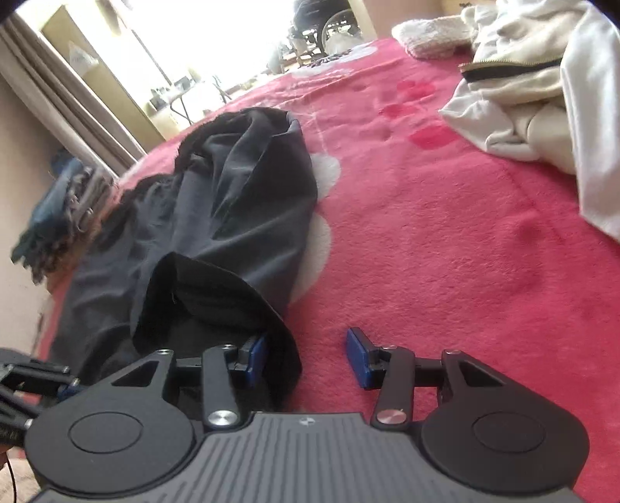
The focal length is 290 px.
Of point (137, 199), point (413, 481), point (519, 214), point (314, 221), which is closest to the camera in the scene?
point (413, 481)

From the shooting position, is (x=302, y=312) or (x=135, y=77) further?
(x=135, y=77)

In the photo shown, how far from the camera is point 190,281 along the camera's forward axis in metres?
0.151

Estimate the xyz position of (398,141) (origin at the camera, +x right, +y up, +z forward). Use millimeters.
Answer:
(87, 119, 252)

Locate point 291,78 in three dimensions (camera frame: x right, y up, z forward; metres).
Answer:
(-0.035, 0.370, 0.485)

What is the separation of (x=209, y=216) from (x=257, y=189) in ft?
0.253

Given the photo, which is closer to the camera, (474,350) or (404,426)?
(404,426)

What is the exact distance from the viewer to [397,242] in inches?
7.38

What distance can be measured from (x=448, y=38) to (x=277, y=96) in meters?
0.306

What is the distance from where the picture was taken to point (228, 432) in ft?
0.171

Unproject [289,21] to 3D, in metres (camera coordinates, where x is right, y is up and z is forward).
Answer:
(-0.131, 1.671, 1.445)

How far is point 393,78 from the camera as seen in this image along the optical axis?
0.345 meters

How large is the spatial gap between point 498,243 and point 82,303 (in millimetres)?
463

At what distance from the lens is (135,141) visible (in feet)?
4.605

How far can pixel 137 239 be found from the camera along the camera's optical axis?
12.83 inches

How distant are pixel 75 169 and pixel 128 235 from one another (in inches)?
13.03

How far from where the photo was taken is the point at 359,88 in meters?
0.355

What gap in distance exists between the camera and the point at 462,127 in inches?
8.61

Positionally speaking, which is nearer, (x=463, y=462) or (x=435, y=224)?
(x=463, y=462)

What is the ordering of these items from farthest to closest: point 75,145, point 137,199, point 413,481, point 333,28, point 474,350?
point 333,28
point 75,145
point 137,199
point 474,350
point 413,481

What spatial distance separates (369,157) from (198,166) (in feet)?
0.777

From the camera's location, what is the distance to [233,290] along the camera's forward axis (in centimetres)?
14.3

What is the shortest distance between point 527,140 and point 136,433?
27.4 cm
